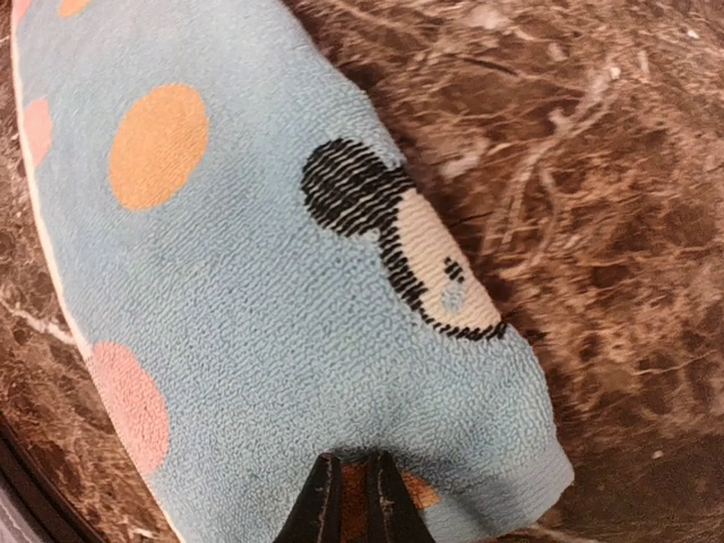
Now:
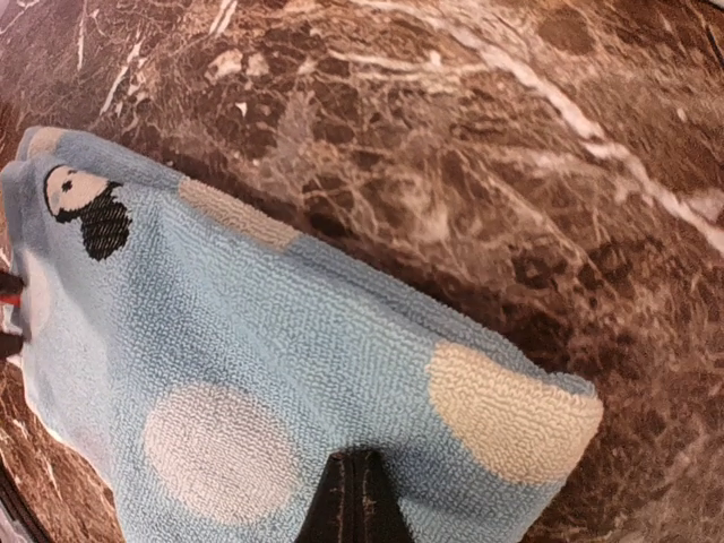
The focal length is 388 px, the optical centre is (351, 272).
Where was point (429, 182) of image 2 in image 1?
out of view
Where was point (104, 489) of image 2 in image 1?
[20, 159]
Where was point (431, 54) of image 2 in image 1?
out of view
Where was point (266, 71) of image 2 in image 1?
out of view
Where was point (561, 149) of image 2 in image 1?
out of view
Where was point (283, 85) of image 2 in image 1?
out of view
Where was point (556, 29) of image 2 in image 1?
out of view
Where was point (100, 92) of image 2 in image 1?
out of view
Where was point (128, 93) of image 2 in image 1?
out of view
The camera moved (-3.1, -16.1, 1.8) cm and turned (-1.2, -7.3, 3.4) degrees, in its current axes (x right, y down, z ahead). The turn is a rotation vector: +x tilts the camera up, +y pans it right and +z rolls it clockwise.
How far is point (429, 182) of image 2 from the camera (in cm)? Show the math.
In image 1: out of view, so can't triangulate
Estimated depth: about 9.5 cm
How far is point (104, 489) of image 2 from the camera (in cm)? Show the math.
In image 1: (20, 159)
Lens distortion: too large to triangulate
Estimated depth: about 14.7 cm
